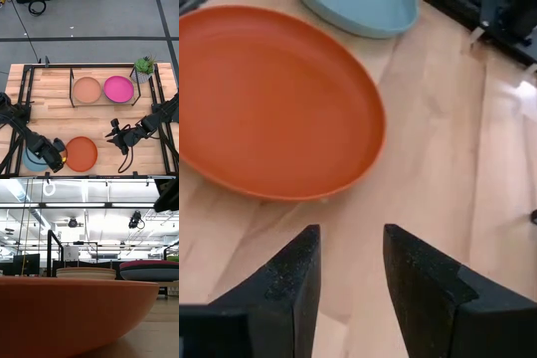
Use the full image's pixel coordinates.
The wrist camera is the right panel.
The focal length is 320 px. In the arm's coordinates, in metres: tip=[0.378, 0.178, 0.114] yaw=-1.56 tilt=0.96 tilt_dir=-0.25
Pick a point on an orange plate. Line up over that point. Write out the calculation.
Orange plate: at (264, 100)
Going straight down, the gripper lands at: (276, 304)
Offset right in the image ≈ -0.027 m
Offset up in the image ≈ 0.161 m
Image right, in the arm's axes = (cos(yaw), sin(yaw)) = (cos(-1.56), sin(-1.56)) = (0.011, -1.000)
Image up, in the arm's axes = (-sin(yaw), cos(yaw)) = (1.000, 0.011)
Move = offset right × image right + offset up × image up = -0.027 × (0.011, -1.000) + 0.161 × (1.000, 0.011) = (0.161, 0.029) m
New position = tip + move = (0.378, 0.178) + (0.161, 0.029) = (0.539, 0.207) m
Distance to move = √(0.161² + 0.029²) = 0.164 m
Lined up before the move (within 0.02 m)? 0.164 ≥ 0.02, so no
